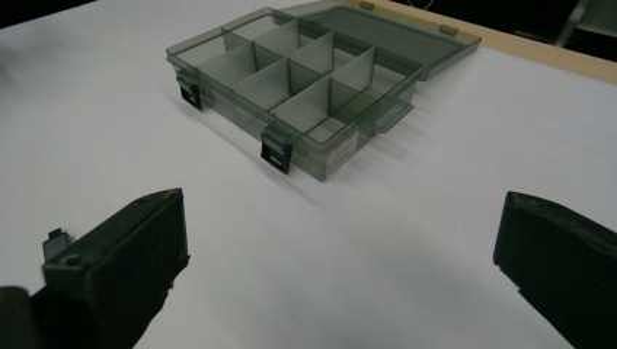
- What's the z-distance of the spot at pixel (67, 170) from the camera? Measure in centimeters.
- 25.9 cm.
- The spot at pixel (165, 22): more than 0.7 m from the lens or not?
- No.
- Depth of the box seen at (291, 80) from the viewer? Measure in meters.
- 0.291 m.
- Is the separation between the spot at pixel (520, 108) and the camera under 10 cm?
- No.
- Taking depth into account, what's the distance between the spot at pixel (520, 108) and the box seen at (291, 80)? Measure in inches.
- 8.2 in.
